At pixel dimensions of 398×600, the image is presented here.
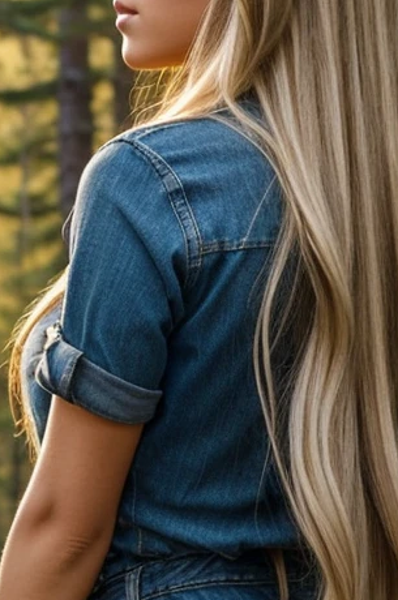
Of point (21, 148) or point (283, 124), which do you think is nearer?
point (283, 124)

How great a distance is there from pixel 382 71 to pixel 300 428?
529mm

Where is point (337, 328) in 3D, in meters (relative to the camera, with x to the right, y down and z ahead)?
(0.19, 0.04, 1.89)

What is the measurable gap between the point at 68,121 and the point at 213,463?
455 inches

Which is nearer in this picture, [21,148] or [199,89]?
[199,89]

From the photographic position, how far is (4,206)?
18122 mm

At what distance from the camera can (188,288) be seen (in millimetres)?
1821

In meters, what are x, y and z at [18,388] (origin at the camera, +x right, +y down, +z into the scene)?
(-0.30, 0.14, 2.31)

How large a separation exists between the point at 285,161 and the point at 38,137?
15.8m

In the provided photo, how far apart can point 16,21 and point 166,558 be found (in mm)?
11652

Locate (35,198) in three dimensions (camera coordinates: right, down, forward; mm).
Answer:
(-2064, -1276, 17857)

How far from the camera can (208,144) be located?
1888mm

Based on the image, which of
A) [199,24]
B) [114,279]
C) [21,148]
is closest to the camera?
[114,279]

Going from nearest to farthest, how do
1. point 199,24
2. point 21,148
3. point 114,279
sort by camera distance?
point 114,279 → point 199,24 → point 21,148

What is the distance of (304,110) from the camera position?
1.94m

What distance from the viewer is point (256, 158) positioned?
1907mm

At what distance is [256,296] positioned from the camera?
186 centimetres

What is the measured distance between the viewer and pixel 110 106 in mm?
18221

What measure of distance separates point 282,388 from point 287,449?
8 centimetres

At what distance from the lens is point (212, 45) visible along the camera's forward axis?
206cm

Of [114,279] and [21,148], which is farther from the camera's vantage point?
[21,148]

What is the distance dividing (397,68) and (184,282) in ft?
1.58

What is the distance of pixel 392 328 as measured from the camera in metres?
1.95
